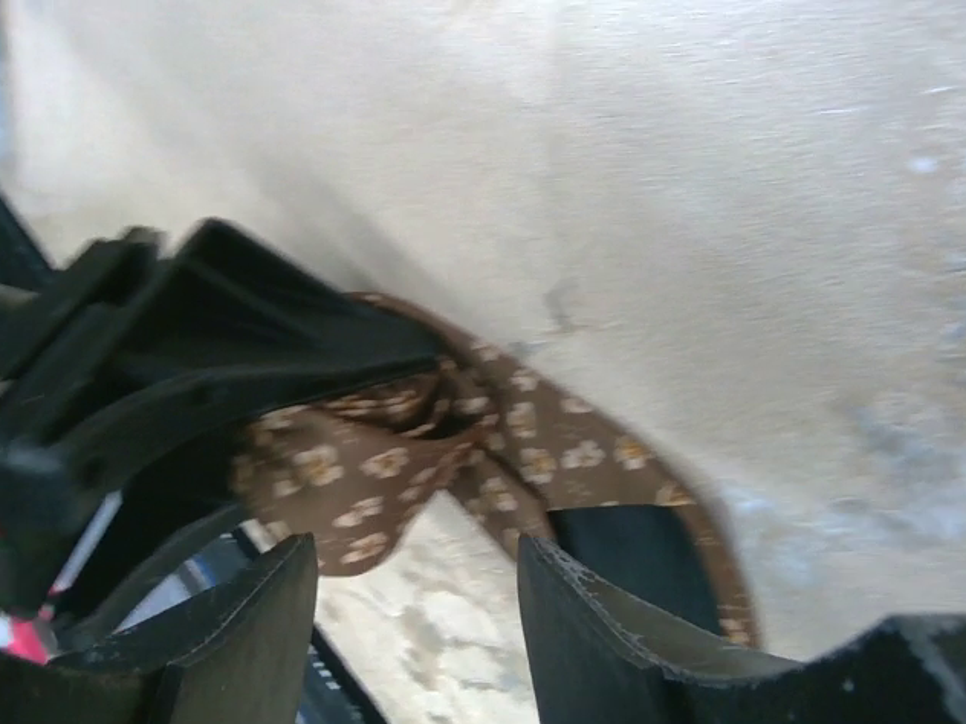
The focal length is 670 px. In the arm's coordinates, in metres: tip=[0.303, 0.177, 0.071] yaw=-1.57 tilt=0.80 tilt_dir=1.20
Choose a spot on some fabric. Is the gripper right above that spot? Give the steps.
Fabric: pixel (471, 431)
Spot straight below the gripper: (568, 426)
Gap right in the picture ≈ -0.026 m
Gap up in the picture ≈ -0.007 m
Picture right, in the arm's axes = (cos(yaw), sin(yaw)) = (cos(-1.57), sin(-1.57)) = (0.001, -1.000)
Picture up, in the arm's axes = (-sin(yaw), cos(yaw)) = (1.000, 0.001)
Move = gap right × picture right + gap up × picture up = -0.026 × (0.001, -1.000) + (-0.007) × (1.000, 0.001) = (-0.007, 0.026) m
New position = tip + move = (0.303, 0.177) + (-0.007, 0.026) = (0.296, 0.203) m
Distance to move = √((-0.007)² + 0.026²) = 0.027 m
Lined up (within 0.02 m)? 0.027 ≥ 0.02, so no
